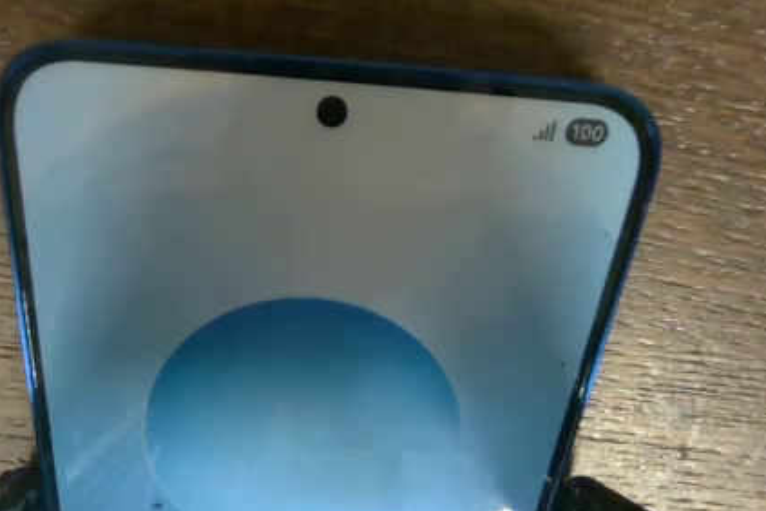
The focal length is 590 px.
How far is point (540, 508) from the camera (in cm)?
9.0
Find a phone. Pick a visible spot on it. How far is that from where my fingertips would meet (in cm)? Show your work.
Where the fingertips would meet: pixel (311, 503), depth ≈ 9.5 cm
Phone: pixel (325, 236), depth ≈ 7.2 cm
Ahead = object depth - fingertip depth = 7.2 - 9.5 = -2.3 cm
Right of the fingertips ≈ 0.2 cm
Down from the fingertips ≈ -4.1 cm
Distance = sqrt(ahead^2 + right^2 + down^2) = sqrt((-2.3)^2 + 0.2^2 + (-4.1)^2) = 4.7 cm
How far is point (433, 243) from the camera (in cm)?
7.2
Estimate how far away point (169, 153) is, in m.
0.068
